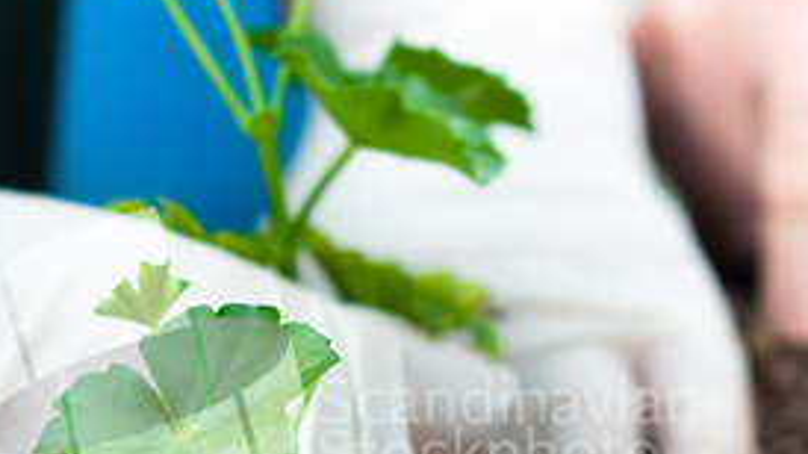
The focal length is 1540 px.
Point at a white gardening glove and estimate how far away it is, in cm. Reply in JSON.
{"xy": [547, 222], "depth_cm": 45.7}
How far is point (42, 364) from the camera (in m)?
0.264
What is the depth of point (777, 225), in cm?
49.8
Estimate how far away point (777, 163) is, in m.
0.493
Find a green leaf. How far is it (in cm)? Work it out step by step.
Position in the image: (193, 411)
Endpoints: (39, 452), (337, 355)
Size in the image = sqrt((337 - 39)^2 + (452 - 355)^2) = 313 px
Physical size ≈ 4.7 cm
Depth = focal length * physical size / size in the image = 1540 * 4.7 / 313 = 23.1 cm
